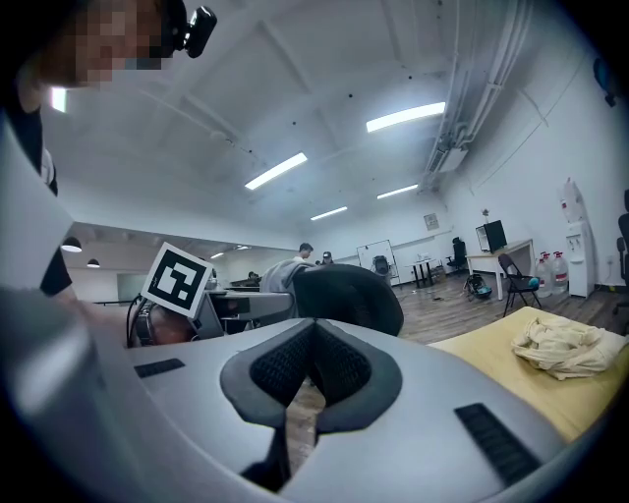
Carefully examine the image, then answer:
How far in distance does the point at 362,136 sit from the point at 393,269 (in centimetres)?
417.4

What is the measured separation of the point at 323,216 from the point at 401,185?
2.942m

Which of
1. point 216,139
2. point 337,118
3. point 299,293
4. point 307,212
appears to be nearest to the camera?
point 299,293

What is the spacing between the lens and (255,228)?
441.9 centimetres

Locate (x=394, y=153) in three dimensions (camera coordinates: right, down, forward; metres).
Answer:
(1.997, -2.400, 3.140)

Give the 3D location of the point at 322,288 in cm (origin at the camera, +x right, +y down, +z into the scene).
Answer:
(1.2, 6.7, 24.2)

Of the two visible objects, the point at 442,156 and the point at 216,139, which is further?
the point at 442,156

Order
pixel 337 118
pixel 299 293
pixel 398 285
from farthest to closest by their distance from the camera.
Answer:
1. pixel 398 285
2. pixel 337 118
3. pixel 299 293

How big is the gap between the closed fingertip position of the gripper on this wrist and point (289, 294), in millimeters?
123

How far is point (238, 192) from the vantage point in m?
3.731

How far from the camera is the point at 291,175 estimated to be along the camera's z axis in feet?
11.801

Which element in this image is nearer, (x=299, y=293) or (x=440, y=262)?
(x=299, y=293)

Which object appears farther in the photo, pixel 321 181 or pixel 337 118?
pixel 321 181

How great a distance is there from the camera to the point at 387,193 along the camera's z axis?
4.148 meters

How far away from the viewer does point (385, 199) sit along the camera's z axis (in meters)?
5.003

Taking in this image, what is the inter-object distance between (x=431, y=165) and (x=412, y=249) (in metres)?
2.754

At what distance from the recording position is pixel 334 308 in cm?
25.5

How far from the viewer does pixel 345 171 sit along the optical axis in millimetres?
3750

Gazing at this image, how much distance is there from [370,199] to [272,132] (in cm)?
400.7

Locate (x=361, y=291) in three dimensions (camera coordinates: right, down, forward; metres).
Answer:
(0.078, 0.074, 0.245)

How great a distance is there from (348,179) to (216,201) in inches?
146.63

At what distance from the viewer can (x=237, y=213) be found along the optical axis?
3.918 m

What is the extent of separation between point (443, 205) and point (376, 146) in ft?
11.186

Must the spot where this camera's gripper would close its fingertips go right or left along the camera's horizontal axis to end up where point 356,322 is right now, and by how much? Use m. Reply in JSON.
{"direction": "right", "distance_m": 0.082}

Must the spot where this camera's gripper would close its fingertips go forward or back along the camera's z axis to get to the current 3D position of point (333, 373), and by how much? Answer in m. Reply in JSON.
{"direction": "back", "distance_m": 0.025}

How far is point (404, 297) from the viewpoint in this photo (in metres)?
3.517

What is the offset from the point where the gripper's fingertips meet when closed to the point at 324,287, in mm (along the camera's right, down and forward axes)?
(22, 12, 135)
